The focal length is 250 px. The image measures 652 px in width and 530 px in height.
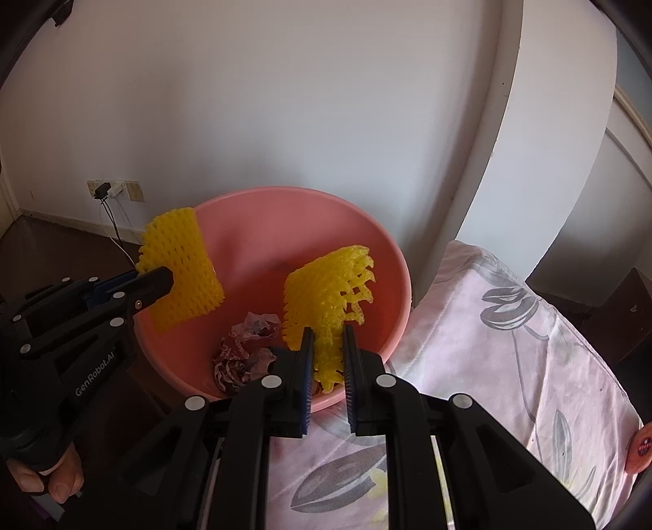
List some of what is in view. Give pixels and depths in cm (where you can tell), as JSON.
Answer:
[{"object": "pink basin", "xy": [387, 253], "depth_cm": 20.8}, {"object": "pink flowered sheet", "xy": [509, 347], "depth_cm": 18.5}, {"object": "yellow foam fruit net", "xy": [181, 270]}]

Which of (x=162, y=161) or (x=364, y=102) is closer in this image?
(x=364, y=102)

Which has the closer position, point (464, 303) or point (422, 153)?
point (464, 303)

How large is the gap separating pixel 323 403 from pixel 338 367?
30 millimetres

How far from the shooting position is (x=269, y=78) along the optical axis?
0.418m

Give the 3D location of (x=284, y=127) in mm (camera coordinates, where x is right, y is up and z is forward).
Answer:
(-99, 322, 501)

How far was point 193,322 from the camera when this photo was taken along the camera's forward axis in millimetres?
240

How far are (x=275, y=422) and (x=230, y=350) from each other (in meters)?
0.232

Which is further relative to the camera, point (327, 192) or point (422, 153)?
point (327, 192)

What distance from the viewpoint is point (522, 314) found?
205 mm

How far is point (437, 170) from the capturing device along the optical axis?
0.506 metres

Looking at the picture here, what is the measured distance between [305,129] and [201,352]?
48.8 centimetres

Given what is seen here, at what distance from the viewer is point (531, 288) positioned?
0.825 m

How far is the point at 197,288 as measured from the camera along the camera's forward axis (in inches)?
6.20

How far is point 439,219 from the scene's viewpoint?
0.598 m

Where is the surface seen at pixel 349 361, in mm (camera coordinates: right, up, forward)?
(8, -34, 88)

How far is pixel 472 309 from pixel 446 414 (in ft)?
0.584

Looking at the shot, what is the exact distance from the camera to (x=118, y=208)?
0.759 meters
